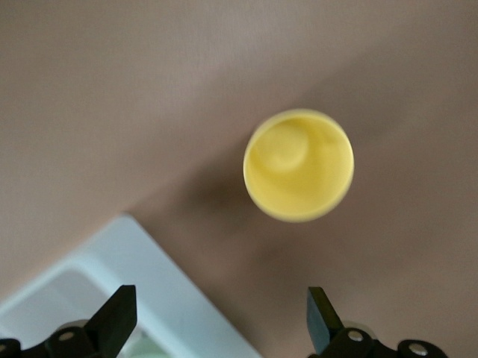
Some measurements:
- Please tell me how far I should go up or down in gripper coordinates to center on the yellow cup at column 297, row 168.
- 6.5 centimetres up
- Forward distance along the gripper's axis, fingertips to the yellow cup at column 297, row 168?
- about 12.2 centimetres
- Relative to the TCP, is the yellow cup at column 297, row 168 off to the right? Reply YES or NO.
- YES
